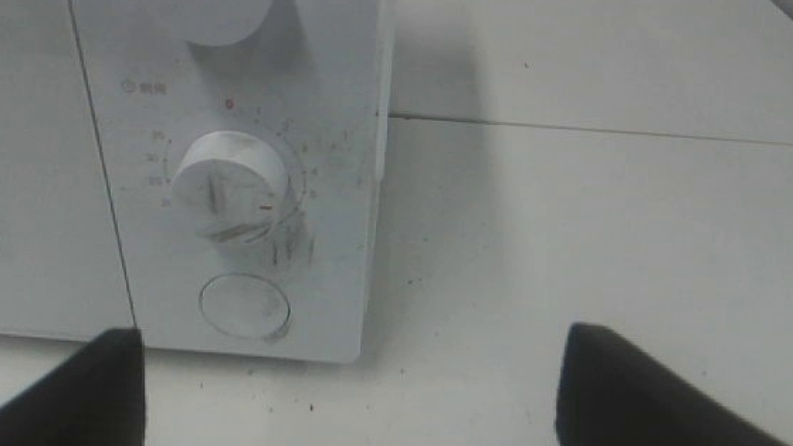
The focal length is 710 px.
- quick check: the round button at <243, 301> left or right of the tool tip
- Left for the round button at <243, 301>.
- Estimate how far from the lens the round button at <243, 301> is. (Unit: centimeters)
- 28.0 centimetres, roughly.
